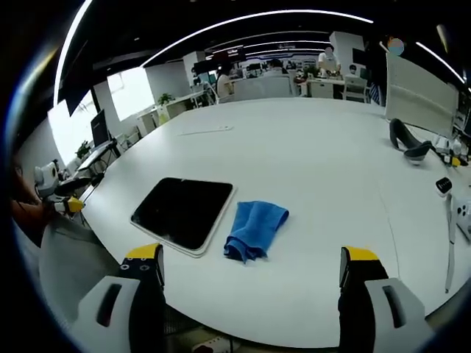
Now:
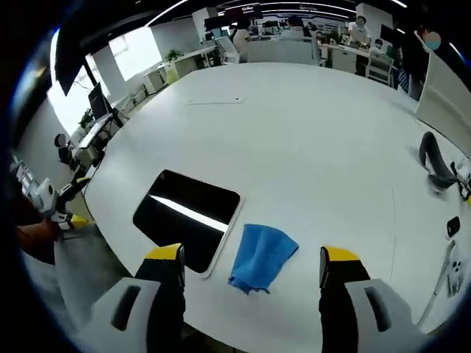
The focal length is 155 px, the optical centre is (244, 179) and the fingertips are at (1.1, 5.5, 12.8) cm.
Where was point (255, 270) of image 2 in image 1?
[251, 230]
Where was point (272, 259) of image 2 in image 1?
[266, 224]
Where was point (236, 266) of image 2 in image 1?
[233, 230]
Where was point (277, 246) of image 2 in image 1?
[269, 214]
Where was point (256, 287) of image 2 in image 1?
[253, 247]
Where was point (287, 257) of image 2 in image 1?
[279, 221]
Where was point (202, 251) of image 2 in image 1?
[196, 232]
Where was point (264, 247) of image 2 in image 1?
[257, 213]
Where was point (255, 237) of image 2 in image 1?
[247, 210]
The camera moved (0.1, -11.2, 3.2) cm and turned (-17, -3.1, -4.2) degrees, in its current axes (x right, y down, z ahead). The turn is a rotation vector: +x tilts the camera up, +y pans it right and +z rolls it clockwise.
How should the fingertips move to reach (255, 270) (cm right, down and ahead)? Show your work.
Same point in image 1: (251, 230)
Lens distortion: too large to triangulate
Estimated depth ≈ 18.3 cm
Right of the camera ≈ 1.5 cm
Down from the camera ≈ 12.3 cm
From the fingertips = (right, down, depth) − fingertips = (1.5, 12.3, 18.3) − (1.1, 5.5, 12.8) = (0.4, 6.8, 5.5) cm
Would closing now pinch that exact spot? no
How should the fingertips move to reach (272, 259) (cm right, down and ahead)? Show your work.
Same point in image 1: (266, 224)
Lens distortion: too large to triangulate
Estimated depth ≈ 20.0 cm
Right of the camera ≈ 4.0 cm
Down from the camera ≈ 11.7 cm
From the fingertips = (right, down, depth) − fingertips = (4.0, 11.7, 20.0) − (1.1, 5.5, 12.8) = (2.9, 6.2, 7.2) cm
Would closing now pinch that exact spot? no
